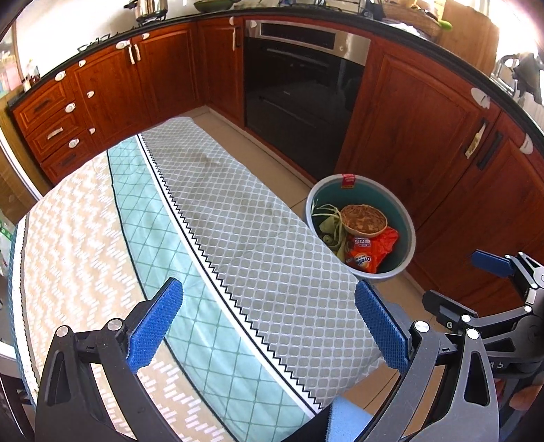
[INFO] camera depth of the spot at (x=203, y=287): 9.1 inches
[INFO] the spot at (x=237, y=254) / the spot at (x=118, y=126) distance: 53.3 inches
[INFO] the spot at (x=118, y=126) depth: 39.4 inches
[INFO] the spot at (x=102, y=252) camera range: 9.5 inches
[INFO] foreground pick, the spot at (x=295, y=45) vs the spot at (x=120, y=323): the spot at (x=120, y=323)
[INFO] sensor-to-spot at (x=383, y=287) distance: 29.1 inches
[INFO] lens-to-spot at (x=237, y=254) distance: 10.2 inches
[INFO] point-to-point distance the spot at (x=203, y=287)–the spot at (x=295, y=45): 30.5 inches
